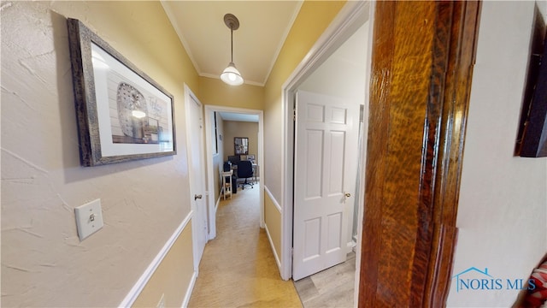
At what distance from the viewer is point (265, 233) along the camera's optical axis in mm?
2461

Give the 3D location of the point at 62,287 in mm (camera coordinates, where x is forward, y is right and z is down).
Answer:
(485, -628, 396)

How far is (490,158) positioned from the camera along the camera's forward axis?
23 centimetres

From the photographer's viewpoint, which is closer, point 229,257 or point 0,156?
point 0,156

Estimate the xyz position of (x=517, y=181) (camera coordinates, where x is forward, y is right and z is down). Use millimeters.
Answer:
(291, 436, 50)

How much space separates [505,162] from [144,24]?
145 centimetres

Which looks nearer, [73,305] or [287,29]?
[73,305]

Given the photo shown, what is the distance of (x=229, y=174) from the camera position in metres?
4.04

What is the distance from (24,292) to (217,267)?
5.57ft

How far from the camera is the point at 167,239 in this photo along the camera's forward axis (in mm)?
1111

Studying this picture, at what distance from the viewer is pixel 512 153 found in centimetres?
27

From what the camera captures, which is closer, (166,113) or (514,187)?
(514,187)

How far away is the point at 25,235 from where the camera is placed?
405mm

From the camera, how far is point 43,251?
0.44 m

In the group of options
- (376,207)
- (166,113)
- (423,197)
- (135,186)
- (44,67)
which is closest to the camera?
(423,197)

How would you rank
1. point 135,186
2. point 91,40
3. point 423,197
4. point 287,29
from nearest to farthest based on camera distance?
point 423,197, point 91,40, point 135,186, point 287,29

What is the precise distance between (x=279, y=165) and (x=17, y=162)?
1514 millimetres

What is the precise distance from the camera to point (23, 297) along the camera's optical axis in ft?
1.31

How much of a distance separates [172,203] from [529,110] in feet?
5.10

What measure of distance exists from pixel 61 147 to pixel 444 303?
923 millimetres

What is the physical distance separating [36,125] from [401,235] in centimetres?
85

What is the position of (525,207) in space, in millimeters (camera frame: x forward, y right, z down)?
(328, 507, 108)

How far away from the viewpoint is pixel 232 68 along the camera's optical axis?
142cm
